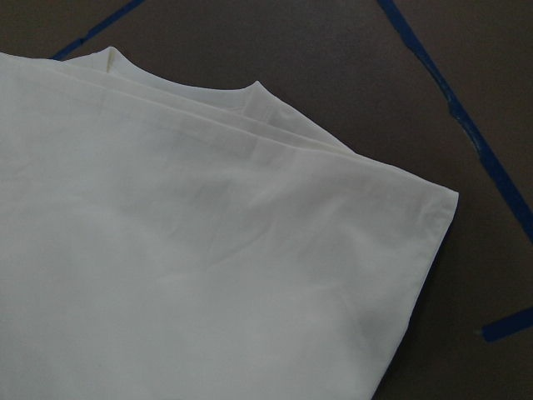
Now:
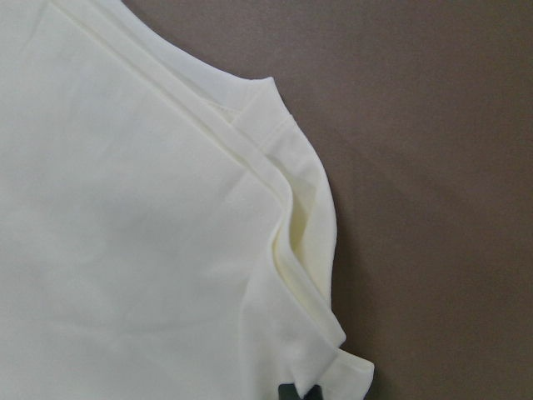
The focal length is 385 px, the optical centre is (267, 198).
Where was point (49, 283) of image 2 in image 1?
[17, 205]
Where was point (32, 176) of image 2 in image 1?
[32, 141]
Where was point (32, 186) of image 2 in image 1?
[29, 147]
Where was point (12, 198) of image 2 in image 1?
[17, 149]
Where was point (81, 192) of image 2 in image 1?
[51, 161]
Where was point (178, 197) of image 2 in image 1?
[96, 184]
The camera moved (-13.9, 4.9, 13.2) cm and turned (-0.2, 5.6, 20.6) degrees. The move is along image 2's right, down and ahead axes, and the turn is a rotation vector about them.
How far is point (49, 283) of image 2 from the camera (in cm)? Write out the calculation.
Same point in image 1: (17, 205)
Lens distortion: small
Corrected for the turn = (17, 205) rotated by (0.2, -5.6, -20.6) degrees = (-19, 305)
Disparity in x = -19 - 49 = -68 px
Pixels from centre = -19 - 267 = -286 px
Depth = (focal length × move right - pixels from centre × move ahead) / disparity = (385 × (-13.9) - (-286) × 13.2) / (-68) = (-5351.5 - (-3775.2)) / (-68) = -1576.3 / (-68) = 23.2 cm
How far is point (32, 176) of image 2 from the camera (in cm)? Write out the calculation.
Same point in image 1: (32, 141)
Lens distortion: small
Corrected for the turn = (32, 141) rotated by (0.2, -5.6, -20.6) degrees = (-28, 235)
Disparity in x = -28 - 32 = -60 px
Pixels from centre = -28 - 267 = -295 px
Depth = (focal length × move right - pixels from centre × move ahead) / disparity = (385 × (-13.9) - (-295) × 13.2) / (-60) = (-5351.5 - (-3894)) / (-60) = -1457.5 / (-60) = 24.3 cm
